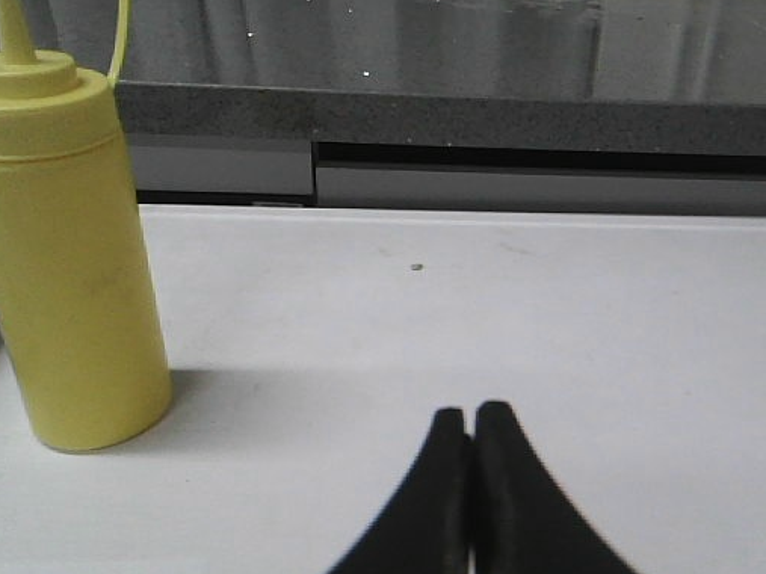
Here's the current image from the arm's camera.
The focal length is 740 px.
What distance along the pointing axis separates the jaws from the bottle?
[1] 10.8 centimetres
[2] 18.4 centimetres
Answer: 2
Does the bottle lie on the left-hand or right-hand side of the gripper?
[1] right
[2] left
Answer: 2
